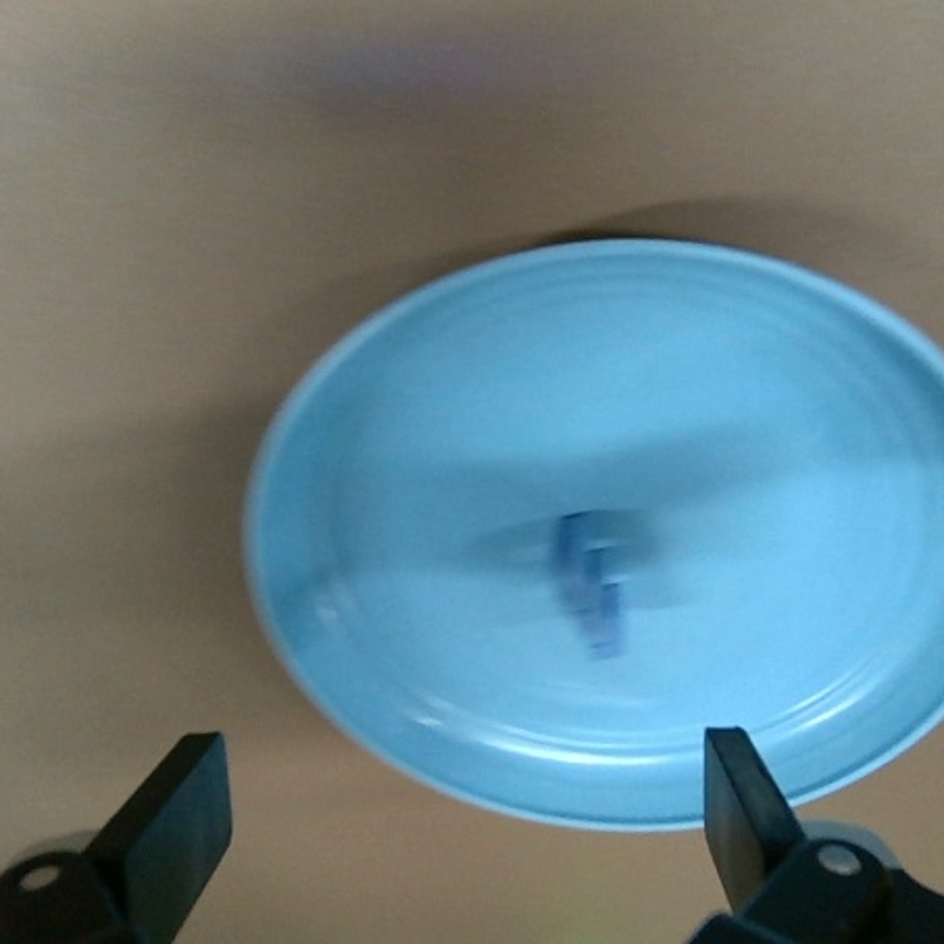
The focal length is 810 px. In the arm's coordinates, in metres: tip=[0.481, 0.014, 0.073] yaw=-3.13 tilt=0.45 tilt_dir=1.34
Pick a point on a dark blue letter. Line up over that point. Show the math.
Dark blue letter: pixel (590, 574)
Going straight down, the gripper lands at: (509, 525)
Error right in the picture ≈ 0.024 m
Error up in the picture ≈ -0.014 m
Picture right, in the arm's axes = (cos(yaw), sin(yaw)) = (cos(-3.13), sin(-3.13)) = (-1.000, -0.012)
Picture up, in the arm's axes = (-sin(yaw), cos(yaw)) = (0.012, -1.000)
Move = error right · picture right + error up · picture up = 0.024 · (-1.000, -0.012) + (-0.014) · (0.012, -1.000) = (-0.024, 0.014) m
New position = tip + move = (0.481, 0.014) + (-0.024, 0.014) = (0.457, 0.028) m
Length of the move = √((-0.024)² + 0.014²) = 0.028 m
Lined up before moving (within 0.02 m)? 0.028 ≥ 0.02, so no
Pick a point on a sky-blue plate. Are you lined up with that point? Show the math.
Sky-blue plate: pixel (853, 634)
Going straight down, the gripper lands at: (509, 525)
Error right in the picture ≈ 0.100 m
Error up in the picture ≈ -0.030 m
Picture right, in the arm's axes = (cos(yaw), sin(yaw)) = (cos(-3.13), sin(-3.13)) = (-1.000, -0.012)
Picture up, in the arm's axes = (-sin(yaw), cos(yaw)) = (0.012, -1.000)
Move = error right · picture right + error up · picture up = 0.100 · (-1.000, -0.012) + (-0.030) · (0.012, -1.000) = (-0.100, 0.029) m
New position = tip + move = (0.481, 0.014) + (-0.100, 0.029) = (0.381, 0.043) m
Length of the move = √((-0.100)² + 0.029²) = 0.104 m
Lined up (within 0.02 m)? 0.104 ≥ 0.02, so no
